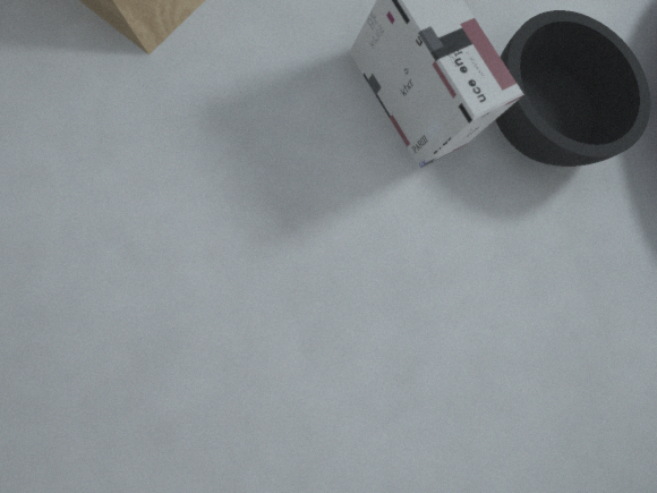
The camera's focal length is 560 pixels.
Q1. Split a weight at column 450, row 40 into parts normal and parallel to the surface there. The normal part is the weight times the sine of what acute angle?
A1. 90°

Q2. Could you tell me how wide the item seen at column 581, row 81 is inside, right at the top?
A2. 5.0 cm

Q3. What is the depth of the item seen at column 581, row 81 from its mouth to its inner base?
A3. 1.9 cm

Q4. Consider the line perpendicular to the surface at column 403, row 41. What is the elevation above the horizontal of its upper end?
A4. 0°

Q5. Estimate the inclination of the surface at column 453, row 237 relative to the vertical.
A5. 90°

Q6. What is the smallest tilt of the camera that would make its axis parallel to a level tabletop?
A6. 67°

